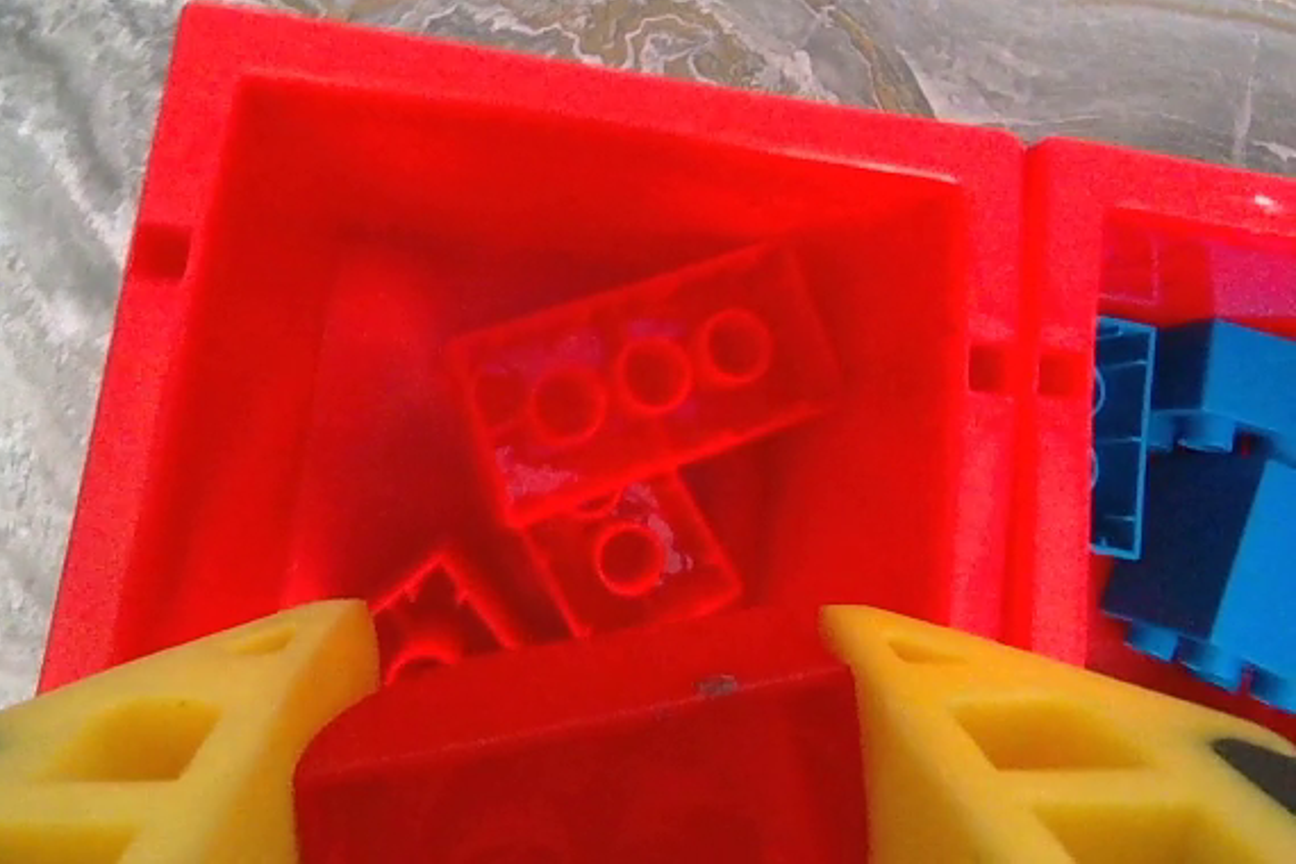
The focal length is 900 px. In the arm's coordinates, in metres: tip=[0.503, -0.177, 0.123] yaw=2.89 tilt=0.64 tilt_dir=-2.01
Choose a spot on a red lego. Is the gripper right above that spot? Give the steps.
Red lego: pixel (569, 783)
Going straight down, the gripper lands at: (591, 655)
Gap right in the picture ≈ -0.004 m
Gap up in the picture ≈ -0.007 m
Picture right, in the arm's axes = (cos(yaw), sin(yaw)) = (cos(2.89), sin(2.89)) = (-0.969, 0.249)
Picture up, in the arm's axes = (-sin(yaw), cos(yaw)) = (-0.249, -0.969)
Move = gap right × picture right + gap up × picture up = -0.004 × (-0.969, 0.249) + (-0.007) × (-0.249, -0.969) = (0.006, 0.006) m
Goal = tip + move = (0.503, -0.177) + (0.006, 0.006) = (0.509, -0.171) m
Distance to move = √(0.006² + 0.006²) = 0.008 m
Lined up (within 0.02 m)? 0.008 < 0.02, so yes
